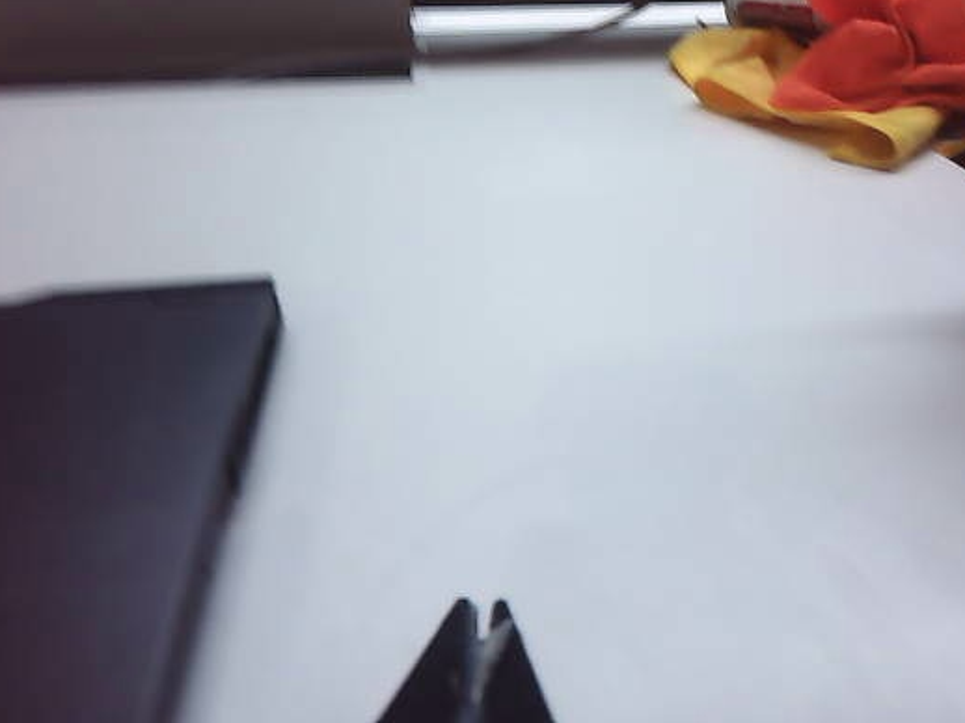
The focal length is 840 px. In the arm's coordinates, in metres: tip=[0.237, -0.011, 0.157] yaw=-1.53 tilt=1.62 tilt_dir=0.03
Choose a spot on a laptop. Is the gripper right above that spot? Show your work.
Laptop: at (103, 410)
Going straight down, the gripper lands: below the picture
Offset right in the picture ≈ -0.164 m
Offset up in the picture ≈ 0.179 m
Picture right, in the arm's axes = (cos(yaw), sin(yaw)) = (cos(-1.53), sin(-1.53)) = (0.041, -0.999)
Picture up, in the arm's axes = (-sin(yaw), cos(yaw)) = (0.999, 0.041)
Move = offset right × picture right + offset up × picture up = -0.164 × (0.041, -0.999) + 0.179 × (0.999, 0.041) = (0.172, 0.171) m
New position = tip + move = (0.237, -0.011) + (0.172, 0.171) = (0.409, 0.160) m
Distance to move = √(0.172² + 0.171²) = 0.243 m
Lined up (within 0.02 m)? 0.243 ≥ 0.02, so no
